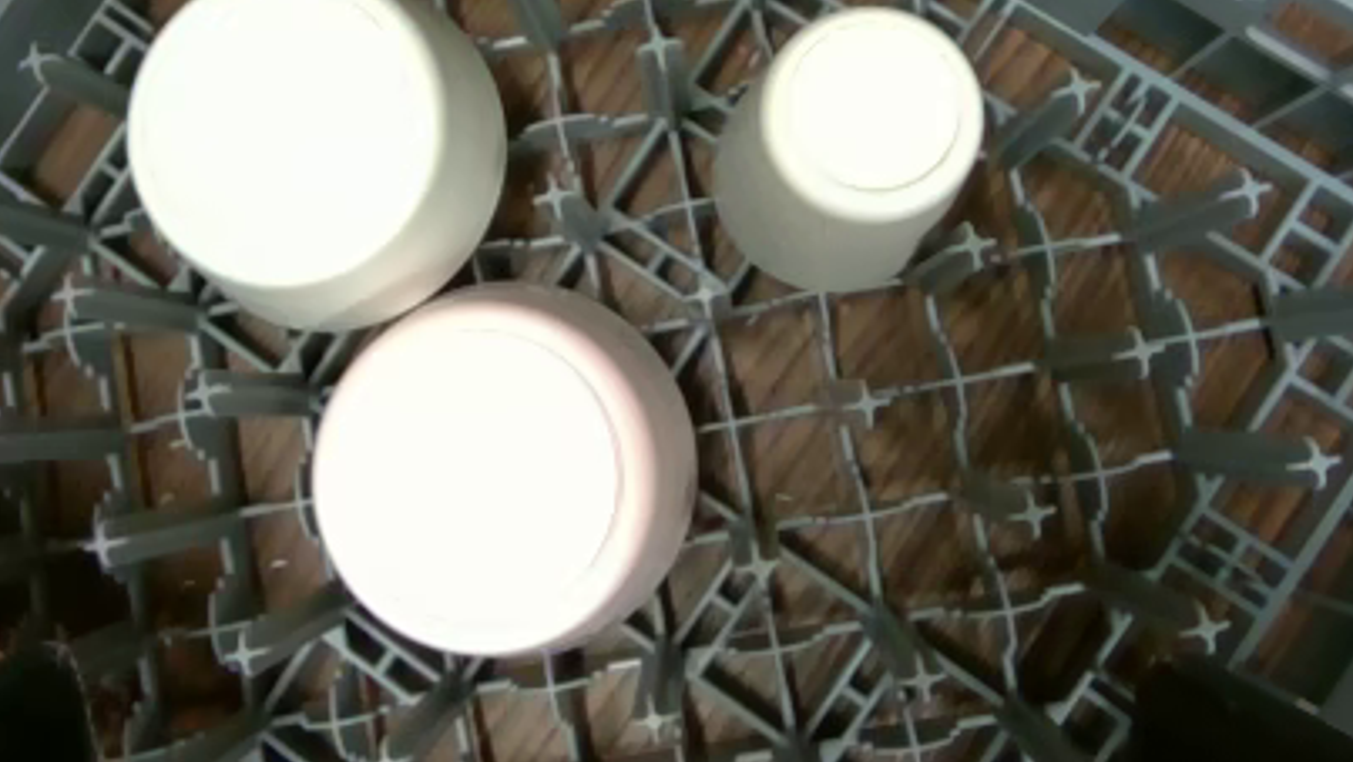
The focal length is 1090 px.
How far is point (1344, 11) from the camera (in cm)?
28.8
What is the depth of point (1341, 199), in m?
0.359
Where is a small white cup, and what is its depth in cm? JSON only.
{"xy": [320, 142], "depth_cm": 31.8}
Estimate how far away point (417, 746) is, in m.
0.327
